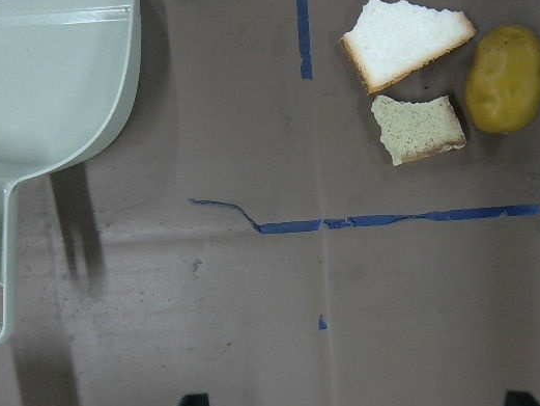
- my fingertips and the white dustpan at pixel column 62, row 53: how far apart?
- ~42.8 centimetres
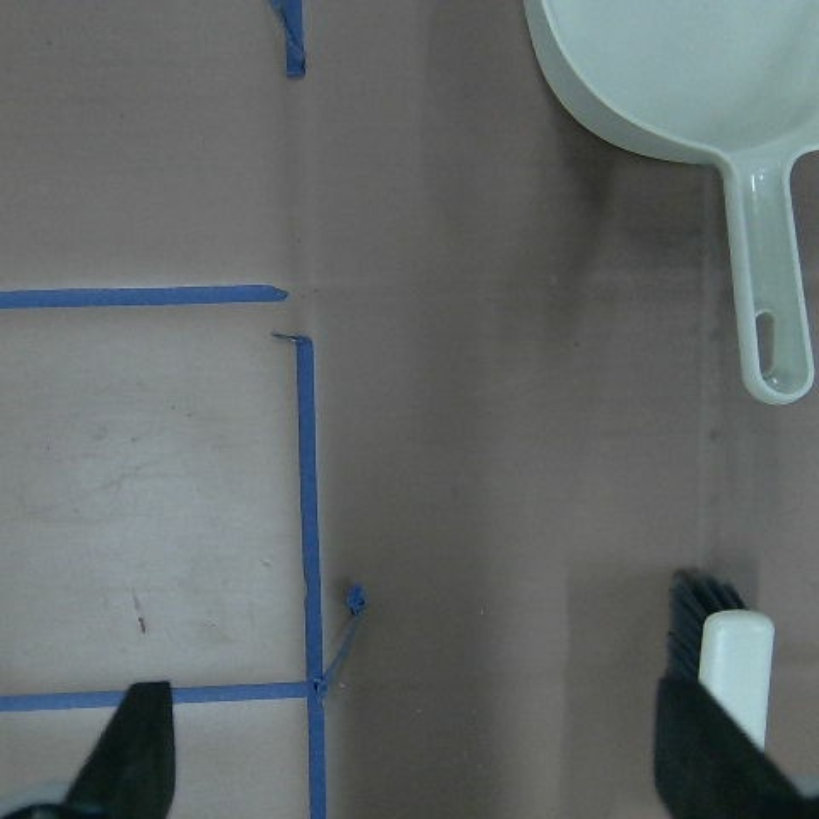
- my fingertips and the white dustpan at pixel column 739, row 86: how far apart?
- ~43.3 centimetres
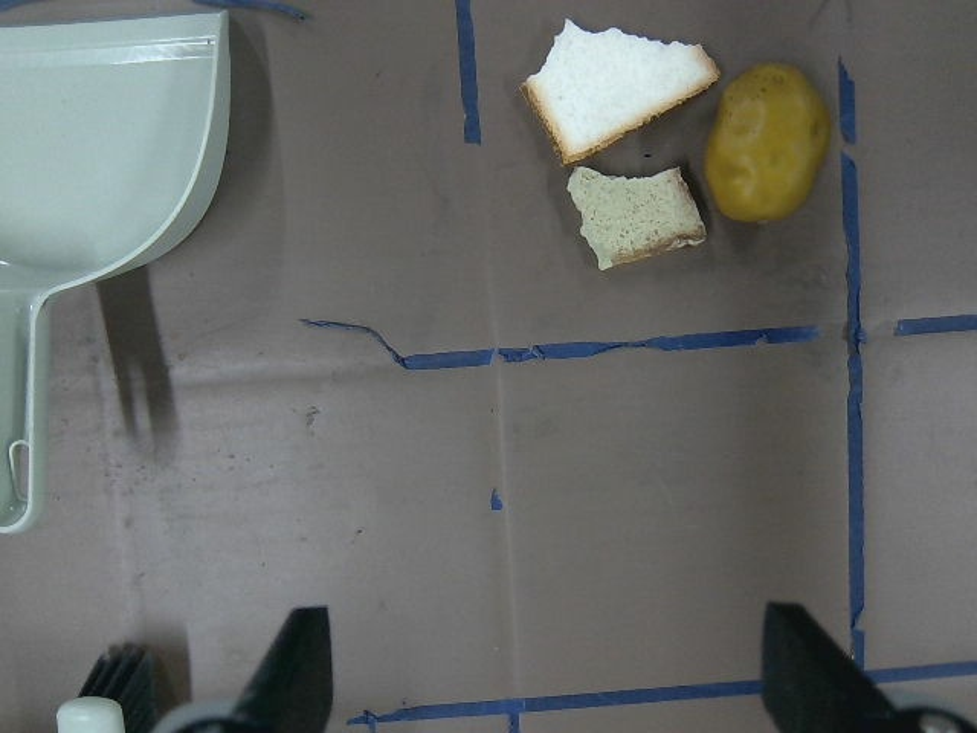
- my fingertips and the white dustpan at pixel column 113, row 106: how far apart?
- ~43.2 centimetres
